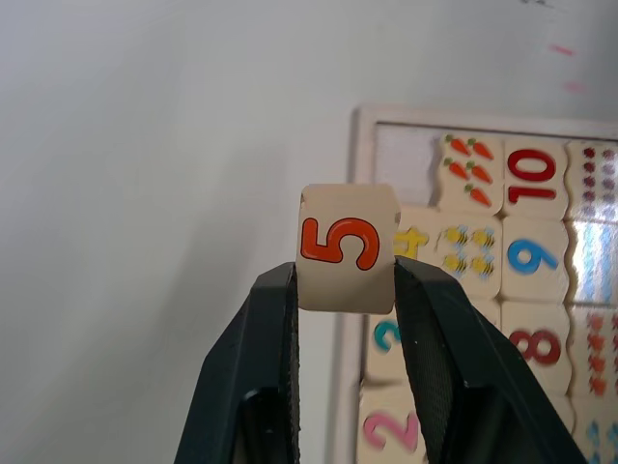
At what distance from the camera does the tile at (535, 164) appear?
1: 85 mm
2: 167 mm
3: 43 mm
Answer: 2
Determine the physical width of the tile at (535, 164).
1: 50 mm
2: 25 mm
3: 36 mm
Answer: 2
